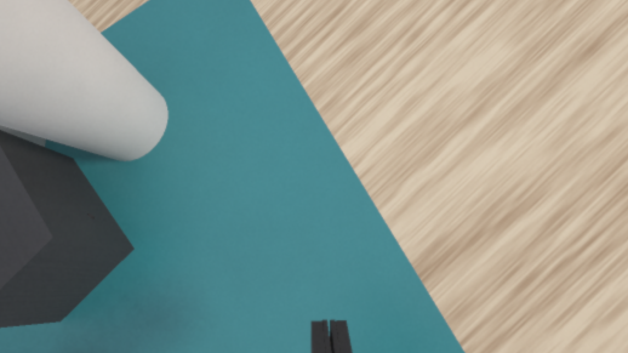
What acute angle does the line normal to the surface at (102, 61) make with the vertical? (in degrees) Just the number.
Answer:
84
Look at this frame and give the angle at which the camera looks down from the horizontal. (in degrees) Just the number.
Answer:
70
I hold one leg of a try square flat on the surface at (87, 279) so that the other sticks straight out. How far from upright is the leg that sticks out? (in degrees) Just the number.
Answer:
90
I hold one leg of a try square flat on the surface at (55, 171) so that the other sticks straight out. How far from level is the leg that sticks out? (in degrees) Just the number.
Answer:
0
